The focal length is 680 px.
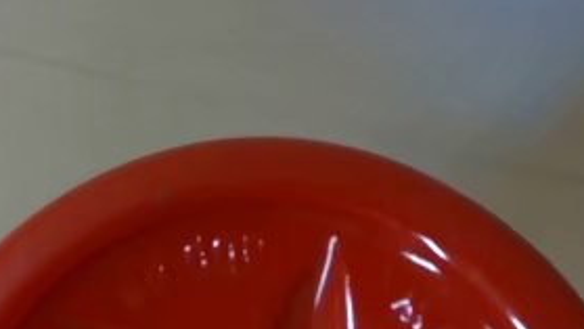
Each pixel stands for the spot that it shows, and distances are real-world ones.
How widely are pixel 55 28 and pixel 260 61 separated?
0.189 feet

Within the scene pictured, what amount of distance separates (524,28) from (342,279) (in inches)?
4.22

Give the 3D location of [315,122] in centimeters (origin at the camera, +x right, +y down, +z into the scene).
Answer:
(0.7, -1.3, 20.9)

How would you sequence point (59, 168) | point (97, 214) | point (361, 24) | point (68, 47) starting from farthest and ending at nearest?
1. point (59, 168)
2. point (68, 47)
3. point (361, 24)
4. point (97, 214)

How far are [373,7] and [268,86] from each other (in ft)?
0.145

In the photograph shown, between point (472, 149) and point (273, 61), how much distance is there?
0.069 m

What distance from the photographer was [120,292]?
7.9 centimetres

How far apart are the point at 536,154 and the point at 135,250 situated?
0.158 m

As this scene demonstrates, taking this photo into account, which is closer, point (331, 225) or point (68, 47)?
point (331, 225)

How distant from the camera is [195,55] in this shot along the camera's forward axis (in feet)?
0.612

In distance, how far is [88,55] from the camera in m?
0.192

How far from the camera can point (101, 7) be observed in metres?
0.174

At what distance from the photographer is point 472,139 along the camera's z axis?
0.205 meters

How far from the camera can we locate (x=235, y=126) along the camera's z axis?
214mm

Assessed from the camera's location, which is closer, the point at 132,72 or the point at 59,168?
the point at 132,72

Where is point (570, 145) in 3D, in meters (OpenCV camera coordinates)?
(0.081, -0.006, 0.200)

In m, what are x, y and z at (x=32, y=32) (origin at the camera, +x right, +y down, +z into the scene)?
(-0.073, -0.037, 0.186)

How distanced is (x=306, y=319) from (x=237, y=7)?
10.5cm

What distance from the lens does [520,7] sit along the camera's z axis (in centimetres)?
15.8

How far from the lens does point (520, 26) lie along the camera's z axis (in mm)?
163

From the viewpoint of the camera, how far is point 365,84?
0.190 metres

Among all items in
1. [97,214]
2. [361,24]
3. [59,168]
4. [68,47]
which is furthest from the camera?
[59,168]

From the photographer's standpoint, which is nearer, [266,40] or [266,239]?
[266,239]
